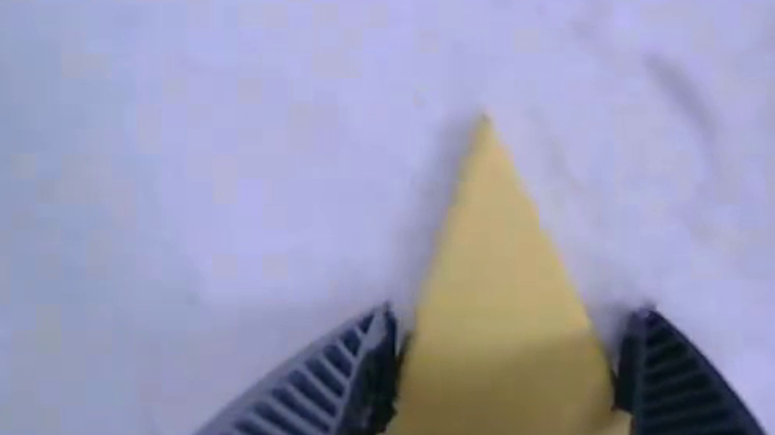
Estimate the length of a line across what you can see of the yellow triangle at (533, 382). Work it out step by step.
Real size ≈ 3.5 cm
Edges: (411, 345), (611, 406)
Size in the image = √((611 − 411)² + (406 − 345)²) = 209 px
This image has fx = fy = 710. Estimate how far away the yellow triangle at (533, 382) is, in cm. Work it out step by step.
Depth = focal length × real size ÷ size in the image = 710 × 3.5 ÷ 209 = 11.9 cm
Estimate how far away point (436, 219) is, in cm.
11.8
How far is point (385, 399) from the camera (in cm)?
11.8
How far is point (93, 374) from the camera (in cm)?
13.7
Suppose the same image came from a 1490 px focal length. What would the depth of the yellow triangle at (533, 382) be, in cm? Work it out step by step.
Depth = focal length × real size ÷ size in the image = 1490 × 3.5 ÷ 209 = 25.0 cm
